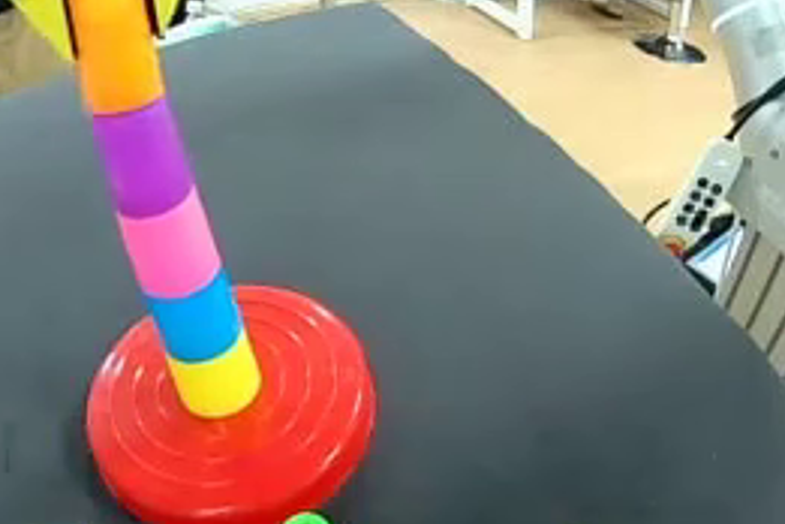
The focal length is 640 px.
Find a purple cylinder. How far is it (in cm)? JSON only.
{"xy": [142, 152], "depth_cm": 24.3}
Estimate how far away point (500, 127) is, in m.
0.58
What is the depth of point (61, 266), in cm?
50.4
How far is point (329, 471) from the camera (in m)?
0.33
